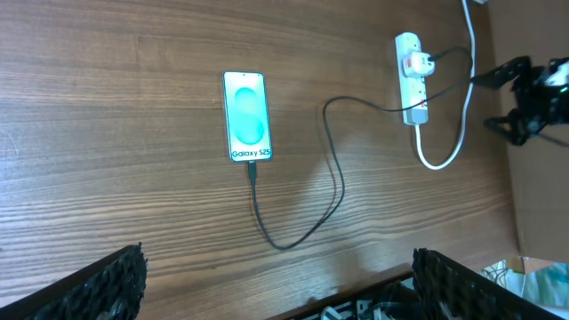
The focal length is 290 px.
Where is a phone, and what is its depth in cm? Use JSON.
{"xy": [244, 84], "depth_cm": 46.8}
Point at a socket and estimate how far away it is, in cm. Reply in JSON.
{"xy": [407, 44], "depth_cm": 63.7}
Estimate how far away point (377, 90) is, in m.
0.615
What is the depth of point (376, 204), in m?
0.585
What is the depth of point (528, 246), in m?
0.809
